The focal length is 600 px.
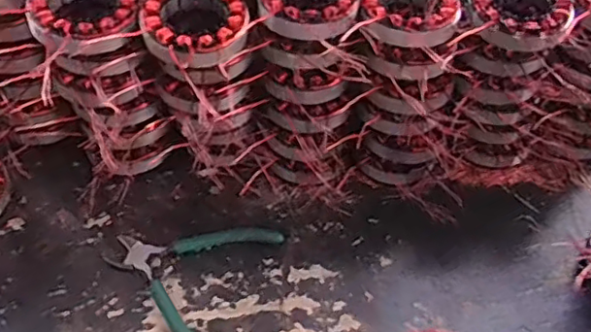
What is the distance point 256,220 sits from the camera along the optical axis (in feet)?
1.896

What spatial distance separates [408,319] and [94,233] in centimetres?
29.3

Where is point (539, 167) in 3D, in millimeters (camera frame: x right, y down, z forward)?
(252, 0, 616)

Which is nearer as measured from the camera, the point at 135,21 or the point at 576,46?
the point at 135,21

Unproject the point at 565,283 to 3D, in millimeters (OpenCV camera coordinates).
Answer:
(244, 105, 547)

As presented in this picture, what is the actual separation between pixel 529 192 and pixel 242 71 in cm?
31.9

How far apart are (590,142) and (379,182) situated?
221 mm

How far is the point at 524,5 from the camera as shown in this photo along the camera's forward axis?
539 mm

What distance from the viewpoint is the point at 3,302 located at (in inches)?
20.25

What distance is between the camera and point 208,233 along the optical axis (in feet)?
1.860

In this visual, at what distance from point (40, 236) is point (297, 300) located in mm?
241

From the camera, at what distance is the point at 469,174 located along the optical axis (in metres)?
0.620

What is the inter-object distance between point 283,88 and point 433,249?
205 mm

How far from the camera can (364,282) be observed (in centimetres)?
54.5

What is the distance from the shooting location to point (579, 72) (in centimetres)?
54.9

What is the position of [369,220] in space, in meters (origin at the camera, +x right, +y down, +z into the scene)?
(0.071, 0.052, 0.582)

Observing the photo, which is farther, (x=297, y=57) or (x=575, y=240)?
(x=575, y=240)

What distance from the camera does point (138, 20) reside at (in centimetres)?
48.0

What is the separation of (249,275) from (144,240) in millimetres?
103

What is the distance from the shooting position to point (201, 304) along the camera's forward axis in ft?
1.719
